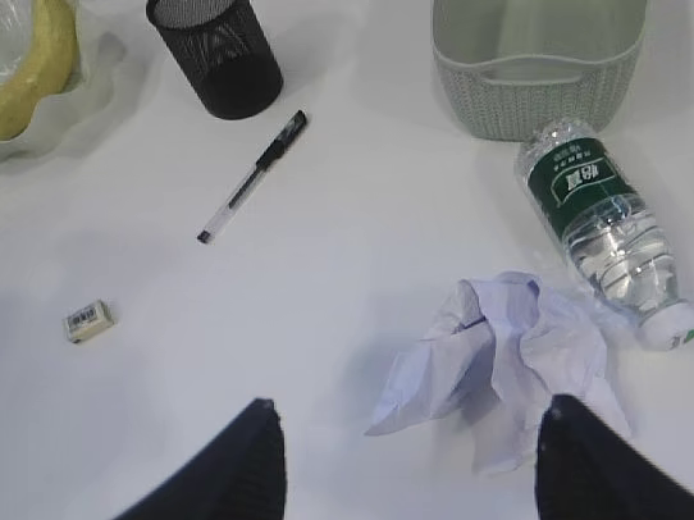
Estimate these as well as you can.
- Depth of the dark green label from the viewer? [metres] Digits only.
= 0.413
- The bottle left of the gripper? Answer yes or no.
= no
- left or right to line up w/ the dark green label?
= right
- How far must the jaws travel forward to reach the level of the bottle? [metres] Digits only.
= 0.275
